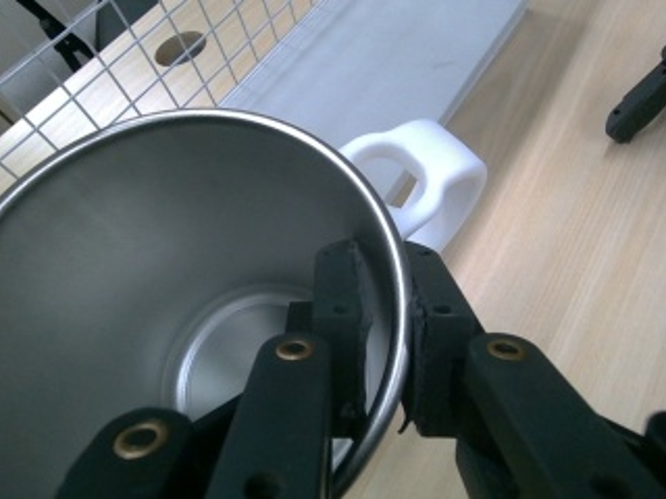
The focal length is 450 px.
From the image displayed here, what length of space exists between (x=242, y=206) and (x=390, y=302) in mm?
77

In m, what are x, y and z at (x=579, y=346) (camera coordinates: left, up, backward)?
(-0.113, -0.044, -0.207)

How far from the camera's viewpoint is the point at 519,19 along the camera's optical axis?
0.321 metres

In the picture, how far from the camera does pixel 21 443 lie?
0.339 ft

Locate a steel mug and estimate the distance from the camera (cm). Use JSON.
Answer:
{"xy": [125, 281], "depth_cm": 15.5}

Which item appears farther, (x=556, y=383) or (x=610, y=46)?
(x=610, y=46)

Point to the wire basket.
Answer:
(13, 63)

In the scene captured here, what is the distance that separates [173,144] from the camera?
0.428ft

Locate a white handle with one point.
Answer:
(427, 177)

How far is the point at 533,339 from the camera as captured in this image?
212mm

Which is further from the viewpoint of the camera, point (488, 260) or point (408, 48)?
point (408, 48)

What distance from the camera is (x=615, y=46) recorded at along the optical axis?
299 mm

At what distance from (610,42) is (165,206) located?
31.2cm

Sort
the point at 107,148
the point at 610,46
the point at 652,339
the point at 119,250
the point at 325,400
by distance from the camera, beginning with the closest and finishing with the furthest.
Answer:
the point at 325,400 < the point at 107,148 < the point at 119,250 < the point at 652,339 < the point at 610,46

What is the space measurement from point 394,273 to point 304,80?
26.1cm

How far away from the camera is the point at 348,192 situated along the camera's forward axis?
0.363 ft

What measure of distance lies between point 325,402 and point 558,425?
0.029 m

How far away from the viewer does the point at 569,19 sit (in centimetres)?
32.1

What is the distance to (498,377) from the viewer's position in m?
0.064

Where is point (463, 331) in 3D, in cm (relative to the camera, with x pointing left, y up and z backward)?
(-2.2, -1.4, -7.8)
